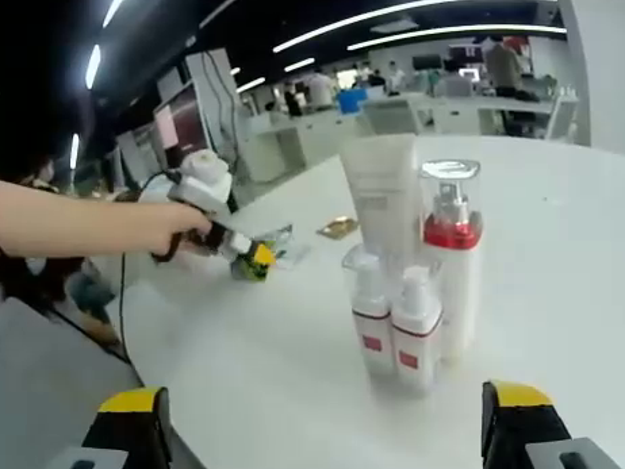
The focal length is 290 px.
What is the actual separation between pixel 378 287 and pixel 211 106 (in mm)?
4319

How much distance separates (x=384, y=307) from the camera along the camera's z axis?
0.181 meters

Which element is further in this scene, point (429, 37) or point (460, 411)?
point (429, 37)

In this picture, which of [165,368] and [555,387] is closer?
[555,387]

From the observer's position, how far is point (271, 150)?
3.571m

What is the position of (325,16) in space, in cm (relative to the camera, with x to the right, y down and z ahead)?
(15.5, -355.4, 366.2)

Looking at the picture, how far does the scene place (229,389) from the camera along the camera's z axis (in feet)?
0.831

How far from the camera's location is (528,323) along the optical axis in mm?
215

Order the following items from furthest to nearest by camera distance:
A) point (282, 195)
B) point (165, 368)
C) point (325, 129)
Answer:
point (325, 129) > point (282, 195) > point (165, 368)

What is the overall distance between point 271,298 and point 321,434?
213 mm

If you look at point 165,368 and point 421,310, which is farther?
point 165,368

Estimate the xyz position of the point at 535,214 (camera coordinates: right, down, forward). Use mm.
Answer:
(370, -45, 375)

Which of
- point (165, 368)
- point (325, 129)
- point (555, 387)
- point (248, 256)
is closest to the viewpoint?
point (555, 387)

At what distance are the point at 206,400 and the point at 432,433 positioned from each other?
0.718ft

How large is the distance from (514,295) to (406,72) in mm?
5282

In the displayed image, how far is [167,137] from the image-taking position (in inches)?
31.80

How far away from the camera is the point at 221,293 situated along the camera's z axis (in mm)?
421

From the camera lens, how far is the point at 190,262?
1.847 feet

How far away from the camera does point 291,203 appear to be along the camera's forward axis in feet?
2.304

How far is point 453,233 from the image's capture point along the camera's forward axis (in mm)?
163

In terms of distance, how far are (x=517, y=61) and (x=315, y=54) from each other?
3.345m

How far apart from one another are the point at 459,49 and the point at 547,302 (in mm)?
5170

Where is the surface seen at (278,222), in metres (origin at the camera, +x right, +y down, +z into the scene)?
(-0.074, -0.027, 0.615)
